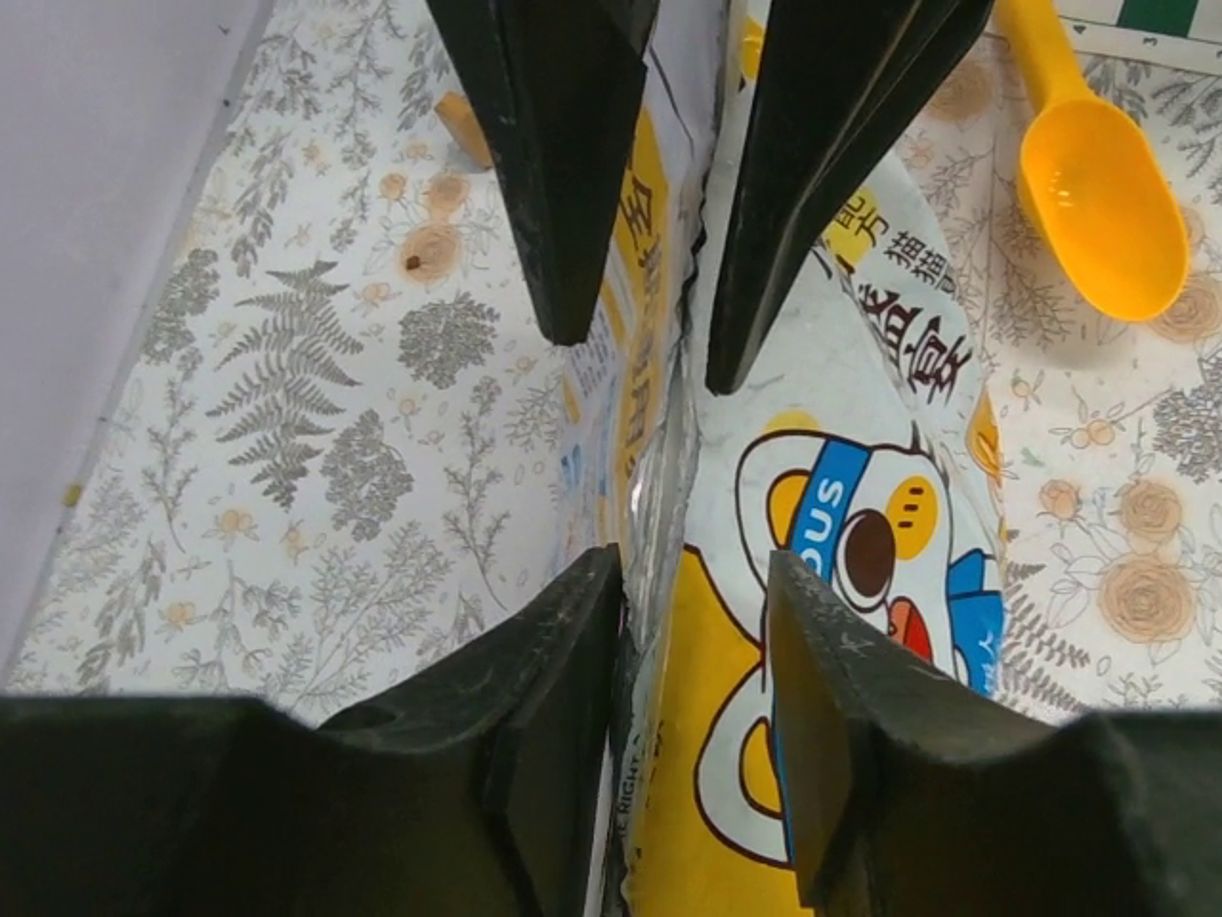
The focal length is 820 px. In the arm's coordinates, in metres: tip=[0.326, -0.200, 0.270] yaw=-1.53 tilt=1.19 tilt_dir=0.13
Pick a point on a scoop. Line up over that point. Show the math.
Scoop: pixel (1095, 191)
Going straight down, the gripper lands at: (710, 588)
Error right in the image: about 0.151 m
Error up in the image: about 0.228 m
Image right, in the arm's axes = (cos(yaw), sin(yaw)) = (cos(-1.53), sin(-1.53)) = (0.041, -0.999)
Image up, in the arm's axes = (-sin(yaw), cos(yaw)) = (0.999, 0.041)
Move = error right * image right + error up * image up = 0.151 * (0.041, -0.999) + 0.228 * (0.999, 0.041) = (0.234, -0.142) m
Goal = tip + move = (0.326, -0.200) + (0.234, -0.142) = (0.560, -0.342) m
Length of the move = sqrt(0.234^2 + (-0.142)^2) = 0.274 m
Lined up before the move (within 0.02 m)? 0.274 >= 0.02, so no
